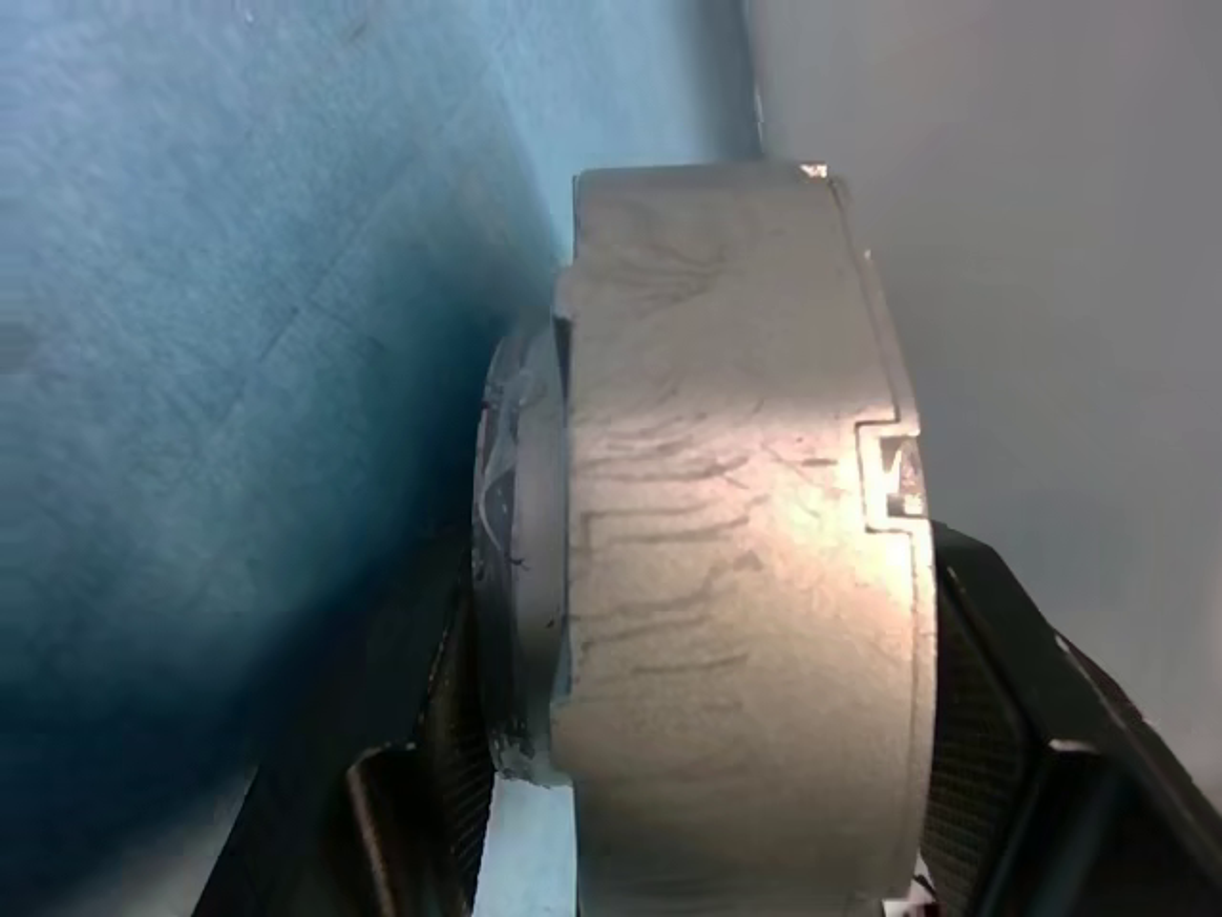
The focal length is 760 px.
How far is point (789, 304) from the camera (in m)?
0.071
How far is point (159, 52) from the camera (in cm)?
7.0
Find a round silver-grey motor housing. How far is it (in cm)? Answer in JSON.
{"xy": [736, 535], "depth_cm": 6.2}
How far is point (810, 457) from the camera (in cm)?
6.4
